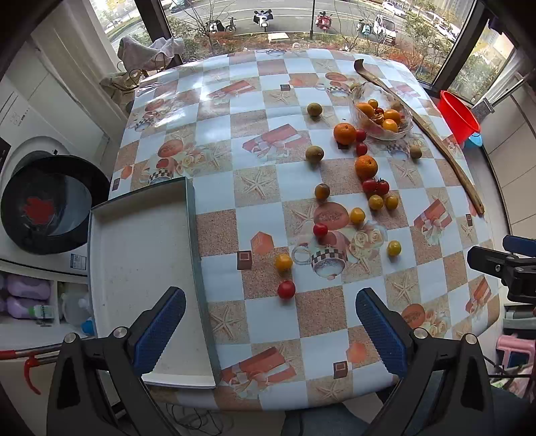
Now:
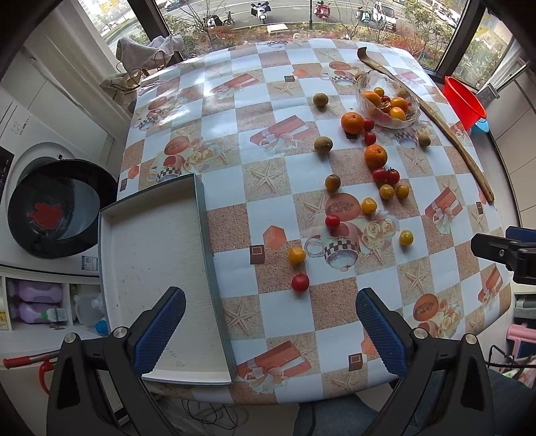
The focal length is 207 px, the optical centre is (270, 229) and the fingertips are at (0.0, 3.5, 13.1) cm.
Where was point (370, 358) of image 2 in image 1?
[356, 366]
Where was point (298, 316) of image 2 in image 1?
[284, 323]
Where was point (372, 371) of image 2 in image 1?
[357, 380]
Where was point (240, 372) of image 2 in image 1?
[225, 377]
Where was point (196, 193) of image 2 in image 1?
[187, 196]
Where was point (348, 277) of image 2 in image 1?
[334, 286]
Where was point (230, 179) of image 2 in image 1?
[221, 184]
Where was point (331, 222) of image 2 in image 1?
[319, 231]
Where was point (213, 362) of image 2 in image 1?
[198, 366]
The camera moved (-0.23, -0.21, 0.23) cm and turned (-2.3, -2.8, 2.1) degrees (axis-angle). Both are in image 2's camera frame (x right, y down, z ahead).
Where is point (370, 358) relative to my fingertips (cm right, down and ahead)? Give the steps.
Match in image 1: (356, 366)
Lens distortion: too large to triangulate
Estimated depth: about 22.1 cm
Right of the camera: about 13.9 cm
Down from the camera: about 17.9 cm
Offset = (right, down, depth) - fingertips = (13.9, 17.9, 22.1) - (0.0, 3.5, 13.1) = (13.9, 14.4, 9.0) cm
Between the fingers? no
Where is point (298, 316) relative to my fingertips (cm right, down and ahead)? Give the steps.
Match in image 1: (284, 323)
Lens distortion: small
Without the rotation = (284, 323) rotated by (2.3, 2.8, -2.1) degrees = (297, 313)
Disparity in y = 313 - 316 = -3 px, too small to triangulate
Estimated depth: about 25.1 cm
Right of the camera: about 3.8 cm
Down from the camera: about 11.3 cm
Offset = (right, down, depth) - fingertips = (3.8, 11.3, 25.1) - (0.0, 3.5, 13.1) = (3.8, 7.8, 12.0) cm
Between the fingers? no
